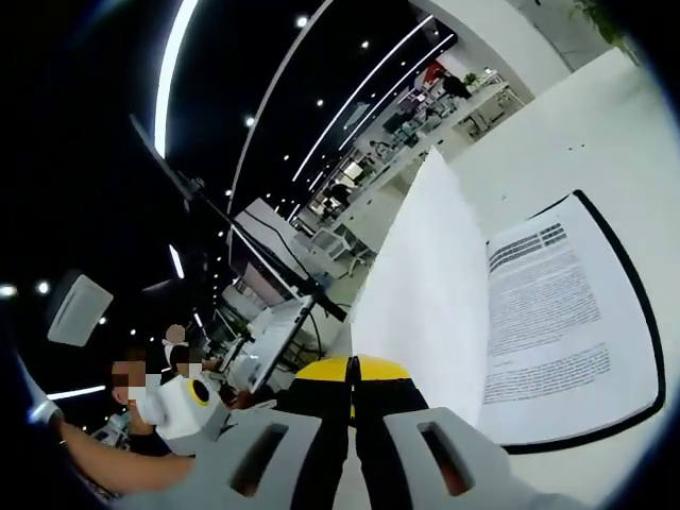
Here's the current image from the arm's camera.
> Along the viewing direction, how far away is the surface at <380, 217>? Use meters.
2.61
> Give the depth of the surface at <487, 318> relative to the camera. Use meters.
0.22
> How much distance separates the camera from the surface at <317, 445>? Use meters.
0.05
> please estimate depth for the surface at <421, 149>
Use meters.
2.25
> farther from camera: the surface at <495, 397> or the surface at <362, 112>?
surface at <362, 112>
> Camera distance of the surface at <236, 167>? Use meters.
3.11
